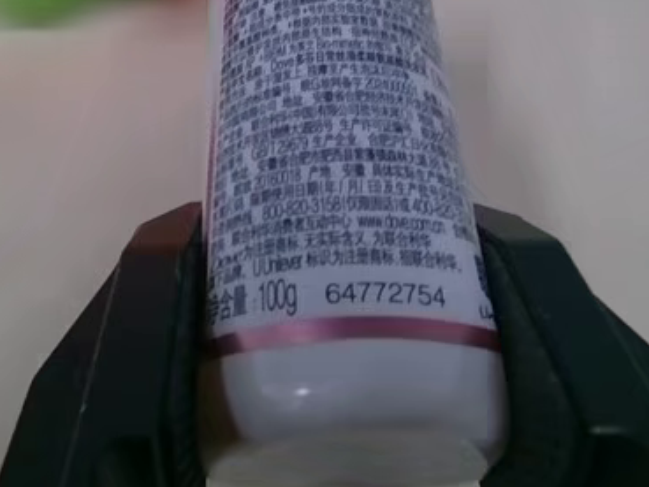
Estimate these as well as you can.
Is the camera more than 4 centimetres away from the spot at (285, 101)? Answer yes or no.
yes
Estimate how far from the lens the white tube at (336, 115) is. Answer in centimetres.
7 centimetres
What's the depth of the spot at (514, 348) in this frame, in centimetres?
7 centimetres
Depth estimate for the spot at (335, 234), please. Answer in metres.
0.07 metres
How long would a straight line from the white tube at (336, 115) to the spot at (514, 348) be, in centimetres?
3 centimetres
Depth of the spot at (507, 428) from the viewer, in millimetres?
69 millimetres
